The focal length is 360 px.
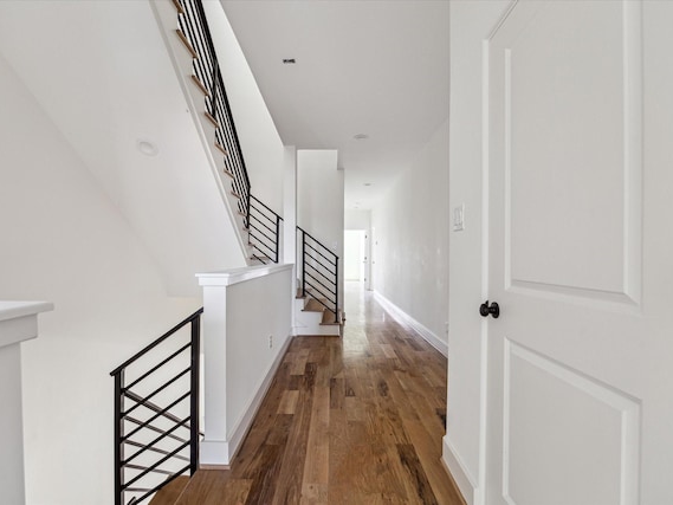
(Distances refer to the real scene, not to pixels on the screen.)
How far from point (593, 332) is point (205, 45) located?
129 inches

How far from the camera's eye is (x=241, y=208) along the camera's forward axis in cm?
390

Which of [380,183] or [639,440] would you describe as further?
[380,183]

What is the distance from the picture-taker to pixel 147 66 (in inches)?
84.2

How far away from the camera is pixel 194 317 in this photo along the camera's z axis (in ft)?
5.97

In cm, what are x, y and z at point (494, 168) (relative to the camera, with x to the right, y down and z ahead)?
(59, -31, 134)

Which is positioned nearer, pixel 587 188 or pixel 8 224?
pixel 587 188

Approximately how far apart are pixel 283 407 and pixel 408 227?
3.98 metres

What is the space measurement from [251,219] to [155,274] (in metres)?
1.91

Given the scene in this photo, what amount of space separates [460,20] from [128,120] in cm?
218

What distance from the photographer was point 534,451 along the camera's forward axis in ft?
3.55

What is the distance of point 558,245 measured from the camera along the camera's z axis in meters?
1.00

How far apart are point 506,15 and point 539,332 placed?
3.54ft

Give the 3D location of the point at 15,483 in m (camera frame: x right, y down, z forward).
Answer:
(-0.58, 0.42, 0.63)

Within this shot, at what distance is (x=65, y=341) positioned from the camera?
3.35 m

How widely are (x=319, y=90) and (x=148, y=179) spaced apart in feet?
5.33

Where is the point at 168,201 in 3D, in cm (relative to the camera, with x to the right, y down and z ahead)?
(-150, -45, 313)

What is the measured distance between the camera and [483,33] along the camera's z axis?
4.68 ft

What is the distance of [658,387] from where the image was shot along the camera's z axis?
0.70m

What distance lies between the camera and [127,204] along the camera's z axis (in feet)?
10.8

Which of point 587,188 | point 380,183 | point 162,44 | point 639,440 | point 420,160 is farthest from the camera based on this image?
point 380,183

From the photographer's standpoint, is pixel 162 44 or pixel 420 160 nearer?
pixel 162 44

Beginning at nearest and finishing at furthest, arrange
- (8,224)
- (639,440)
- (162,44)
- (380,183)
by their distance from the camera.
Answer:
(639,440) → (162,44) → (8,224) → (380,183)
